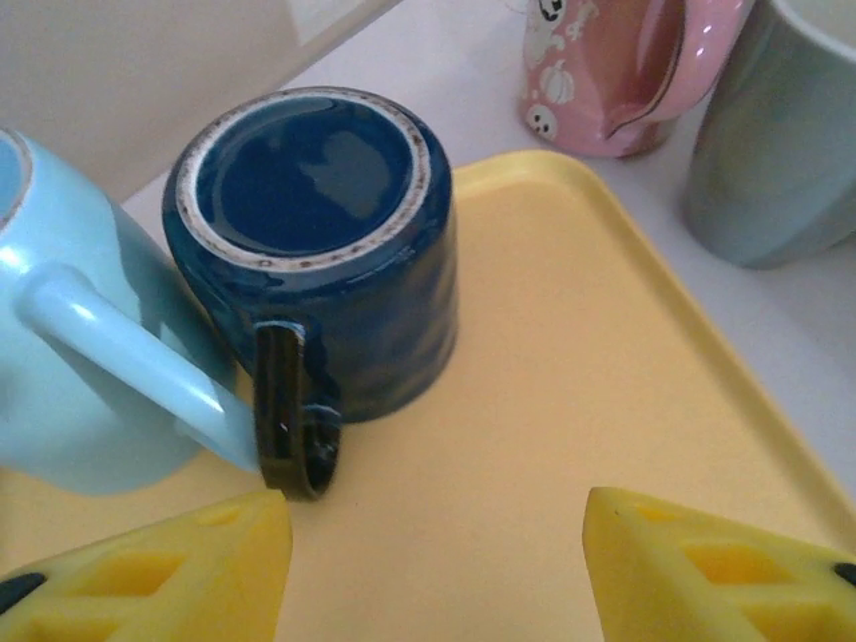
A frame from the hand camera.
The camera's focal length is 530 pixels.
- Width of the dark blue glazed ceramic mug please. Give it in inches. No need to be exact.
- Around 3 inches
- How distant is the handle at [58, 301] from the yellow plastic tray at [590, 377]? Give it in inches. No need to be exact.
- Around 7 inches
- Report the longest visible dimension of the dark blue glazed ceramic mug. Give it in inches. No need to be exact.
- Around 4 inches
